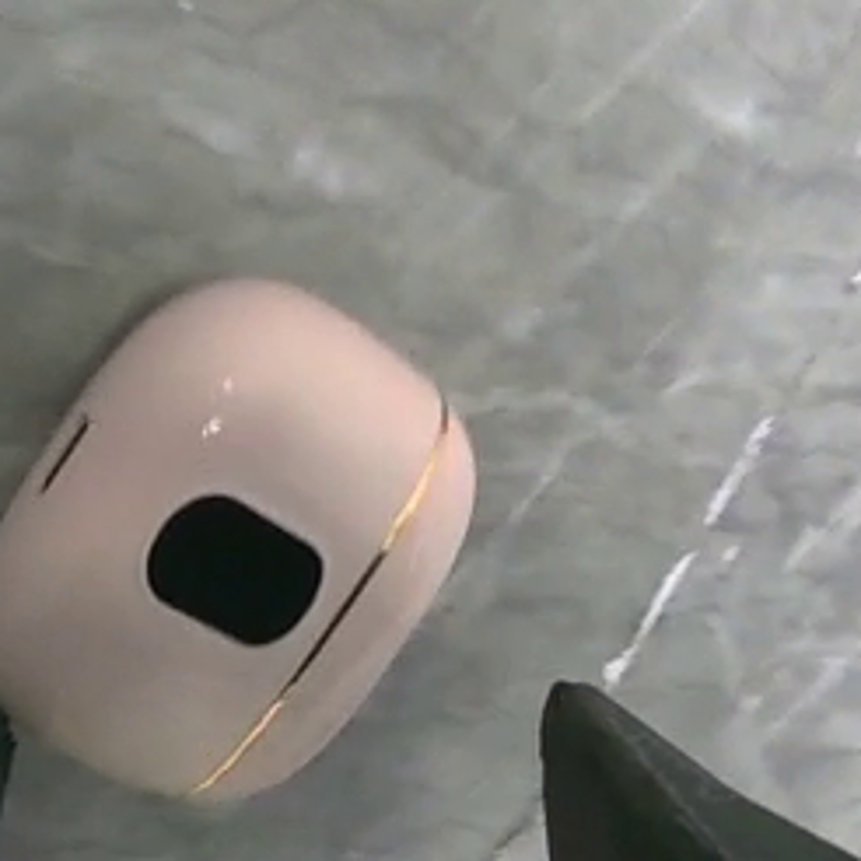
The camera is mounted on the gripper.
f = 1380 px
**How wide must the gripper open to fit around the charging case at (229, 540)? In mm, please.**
40 mm

